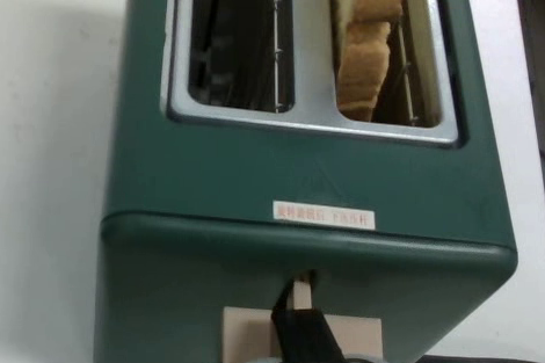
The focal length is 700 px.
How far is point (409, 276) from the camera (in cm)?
21.1
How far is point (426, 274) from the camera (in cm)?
21.0
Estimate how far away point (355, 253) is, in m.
0.204
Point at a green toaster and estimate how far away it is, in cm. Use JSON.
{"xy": [246, 188], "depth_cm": 20.5}
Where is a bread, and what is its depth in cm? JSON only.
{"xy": [364, 14], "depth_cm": 21.5}
